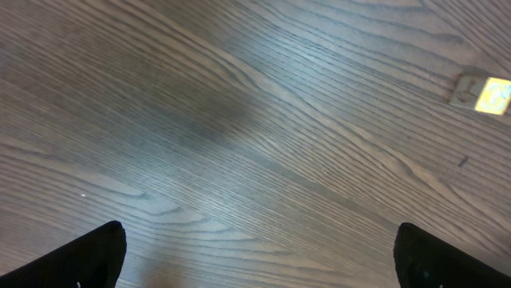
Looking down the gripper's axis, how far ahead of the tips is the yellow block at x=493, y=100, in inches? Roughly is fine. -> 6 in
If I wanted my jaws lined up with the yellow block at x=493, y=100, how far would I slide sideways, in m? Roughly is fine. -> right by 0.22 m
